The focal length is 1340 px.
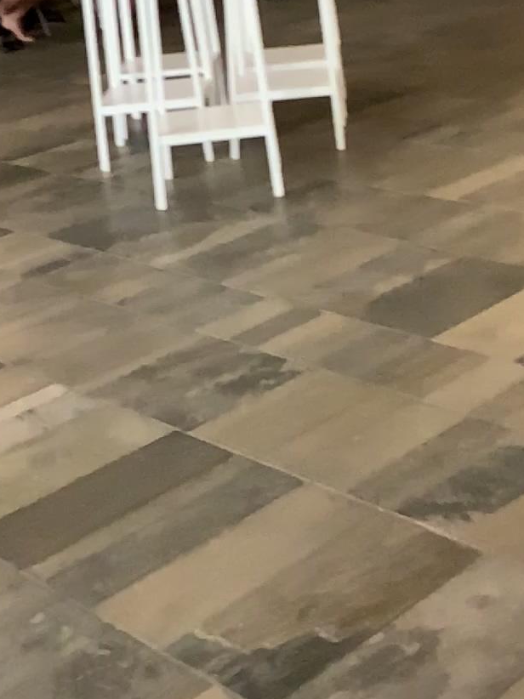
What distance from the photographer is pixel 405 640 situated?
2458 millimetres

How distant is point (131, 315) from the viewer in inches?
162

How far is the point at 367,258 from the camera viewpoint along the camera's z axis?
171 inches

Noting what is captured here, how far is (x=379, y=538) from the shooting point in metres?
2.79

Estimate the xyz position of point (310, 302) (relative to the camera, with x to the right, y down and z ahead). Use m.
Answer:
(0.14, -0.14, 4.04)

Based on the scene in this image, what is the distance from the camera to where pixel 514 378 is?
3.40 m

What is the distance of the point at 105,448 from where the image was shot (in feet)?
10.9

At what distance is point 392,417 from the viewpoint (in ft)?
10.8

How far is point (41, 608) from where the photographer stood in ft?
8.89

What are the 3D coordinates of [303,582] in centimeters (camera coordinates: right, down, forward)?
(8, 45, 267)

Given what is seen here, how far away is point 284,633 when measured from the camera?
2523mm
